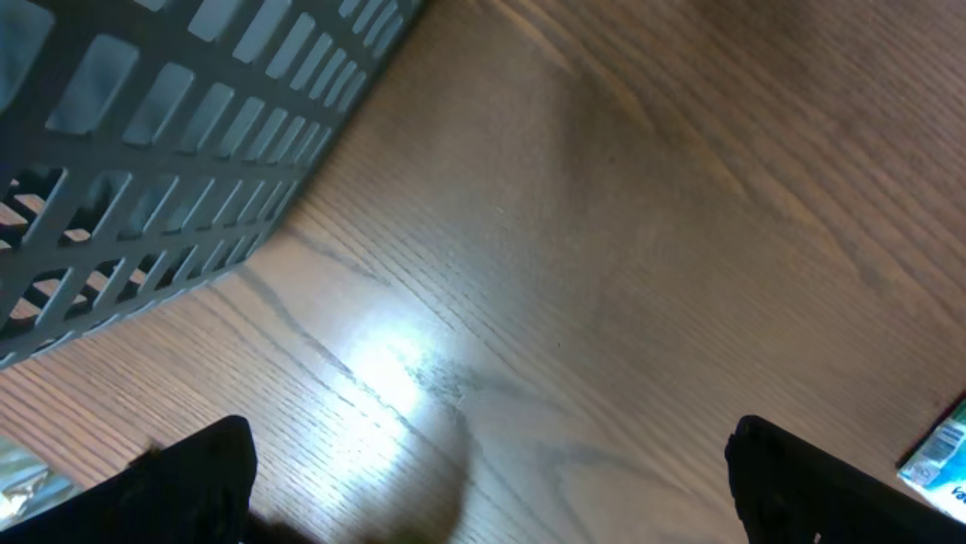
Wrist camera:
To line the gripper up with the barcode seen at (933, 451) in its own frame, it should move 28.2 centimeters right and 16.3 centimeters down.
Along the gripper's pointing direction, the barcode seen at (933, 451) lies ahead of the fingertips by 15.6 centimeters.
